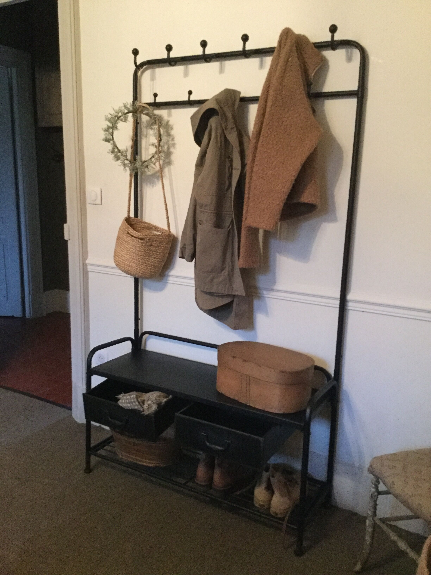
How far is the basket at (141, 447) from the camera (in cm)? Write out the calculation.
Edge pixels: (114, 446), (180, 454)
Real span parallel to the image plane ≈ 29.4 cm
Span in the image = sqrt((180 - 114)^2 + (454 - 446)^2) = 66 px
Focal length ≈ 510 px
Depth = focal length * real span / span in the image = 510 * 29.4 / 66 = 227.2 cm
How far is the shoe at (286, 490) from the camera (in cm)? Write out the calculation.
Edge pixels: (283, 463), (283, 517)
Real span parallel to the image plane ≈ 20.6 cm
Span in the image = 517 - 463 = 54 px
Depth = focal length * real span / span in the image = 510 * 20.6 / 54 = 194.6 cm
